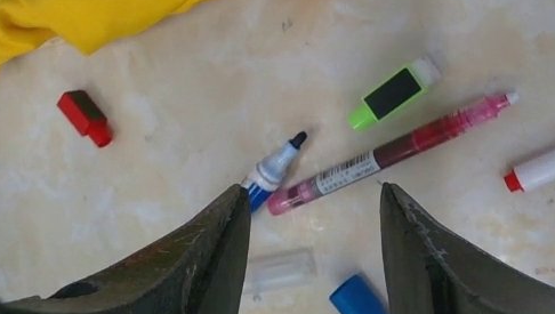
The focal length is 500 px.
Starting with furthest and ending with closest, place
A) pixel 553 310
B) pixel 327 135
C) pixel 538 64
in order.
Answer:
pixel 327 135 → pixel 538 64 → pixel 553 310

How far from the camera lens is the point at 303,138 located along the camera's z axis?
0.715 ft

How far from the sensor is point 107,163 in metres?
0.287

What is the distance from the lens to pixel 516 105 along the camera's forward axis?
181mm

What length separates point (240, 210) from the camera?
126 mm

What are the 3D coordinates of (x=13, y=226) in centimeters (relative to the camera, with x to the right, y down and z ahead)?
(-16.8, 4.4, 33.7)

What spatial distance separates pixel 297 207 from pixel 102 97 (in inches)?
4.98

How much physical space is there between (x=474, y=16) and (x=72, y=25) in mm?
177

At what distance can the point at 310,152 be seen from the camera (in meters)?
0.226

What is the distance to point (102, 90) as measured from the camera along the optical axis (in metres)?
0.277

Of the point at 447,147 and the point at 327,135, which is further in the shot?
the point at 327,135

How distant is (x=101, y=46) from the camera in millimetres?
245

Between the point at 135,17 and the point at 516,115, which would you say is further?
the point at 135,17

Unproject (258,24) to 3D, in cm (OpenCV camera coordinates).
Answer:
(-0.8, -6.1, 22.5)

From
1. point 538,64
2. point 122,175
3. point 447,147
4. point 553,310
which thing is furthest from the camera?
point 122,175

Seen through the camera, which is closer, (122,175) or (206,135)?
(206,135)

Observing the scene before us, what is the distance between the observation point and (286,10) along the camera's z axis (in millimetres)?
217

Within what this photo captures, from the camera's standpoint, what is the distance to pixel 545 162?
0.569 feet

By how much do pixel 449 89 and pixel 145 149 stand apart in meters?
0.161

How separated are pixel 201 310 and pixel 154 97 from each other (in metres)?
0.188

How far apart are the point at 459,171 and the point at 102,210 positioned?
0.662 ft

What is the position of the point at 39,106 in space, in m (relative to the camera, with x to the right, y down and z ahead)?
(-0.139, -0.030, 0.303)

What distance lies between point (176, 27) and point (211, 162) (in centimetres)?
6.9
